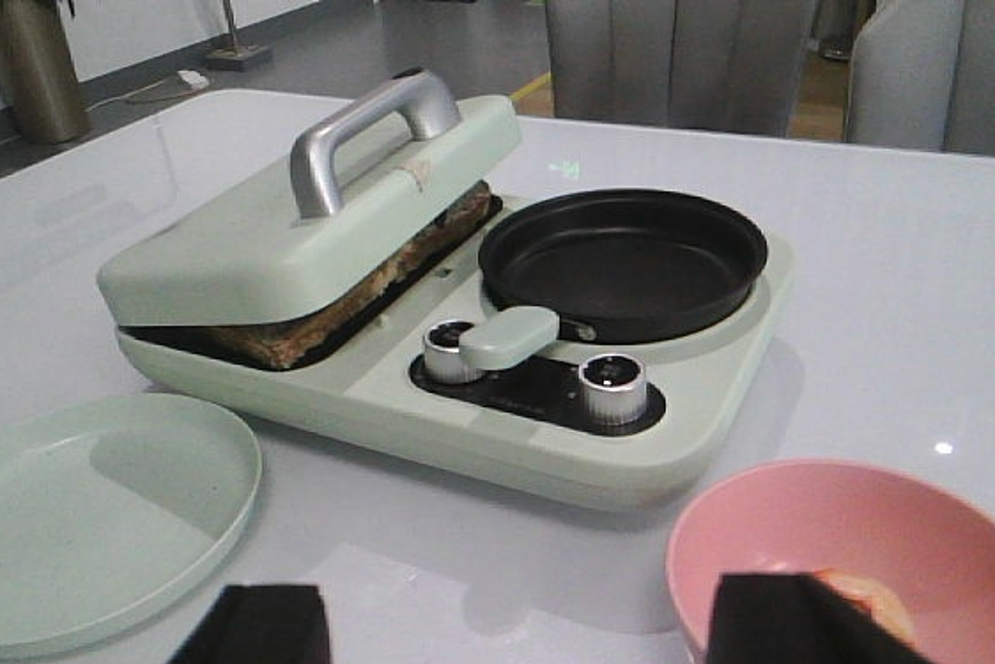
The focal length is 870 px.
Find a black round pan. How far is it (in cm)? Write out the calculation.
Pixel: (634, 264)
Edges: (480, 266), (762, 266)
Size in pixels = 762 − 480 = 282 px
True size ≈ 15.6 cm
Distance = focal length × true size ÷ size in pixels = 870 × 15.6 ÷ 282 = 48.1 cm
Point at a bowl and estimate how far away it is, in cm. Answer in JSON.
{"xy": [976, 597], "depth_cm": 33.9}
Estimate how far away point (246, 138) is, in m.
0.955
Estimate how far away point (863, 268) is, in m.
0.624
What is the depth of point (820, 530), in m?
0.372
